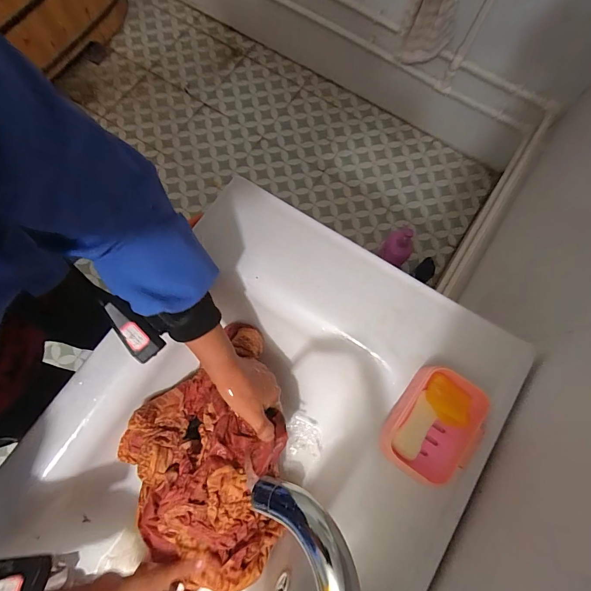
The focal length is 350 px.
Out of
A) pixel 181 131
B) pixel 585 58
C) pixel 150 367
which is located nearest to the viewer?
pixel 150 367

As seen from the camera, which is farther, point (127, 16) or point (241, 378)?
point (127, 16)

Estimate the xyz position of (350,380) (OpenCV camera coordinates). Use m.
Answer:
(0.075, 0.117, 0.472)

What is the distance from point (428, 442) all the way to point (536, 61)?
132.5cm

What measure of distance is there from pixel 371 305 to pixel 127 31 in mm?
1588

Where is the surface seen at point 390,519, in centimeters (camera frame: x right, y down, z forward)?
(11.0, 26.1, 39.9)

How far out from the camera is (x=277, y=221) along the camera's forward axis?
0.478 metres

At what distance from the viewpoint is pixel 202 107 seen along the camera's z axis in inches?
53.93

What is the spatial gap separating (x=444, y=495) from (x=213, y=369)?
297mm

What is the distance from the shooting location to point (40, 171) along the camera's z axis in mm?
209

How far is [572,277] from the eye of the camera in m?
1.004

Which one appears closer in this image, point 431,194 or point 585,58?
point 585,58

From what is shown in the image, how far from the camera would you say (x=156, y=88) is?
4.498 ft

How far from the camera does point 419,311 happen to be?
1.489 feet

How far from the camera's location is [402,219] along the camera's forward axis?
4.436 feet

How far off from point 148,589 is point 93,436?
180 mm

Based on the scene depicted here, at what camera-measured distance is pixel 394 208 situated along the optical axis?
135.8 cm

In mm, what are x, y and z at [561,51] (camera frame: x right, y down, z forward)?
(801, -734, 1083)

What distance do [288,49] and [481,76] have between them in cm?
73.8

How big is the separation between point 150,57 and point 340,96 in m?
0.772

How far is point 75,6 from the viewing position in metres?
1.231

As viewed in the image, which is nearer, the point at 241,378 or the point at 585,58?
the point at 241,378

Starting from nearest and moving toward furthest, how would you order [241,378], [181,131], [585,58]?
1. [241,378]
2. [585,58]
3. [181,131]
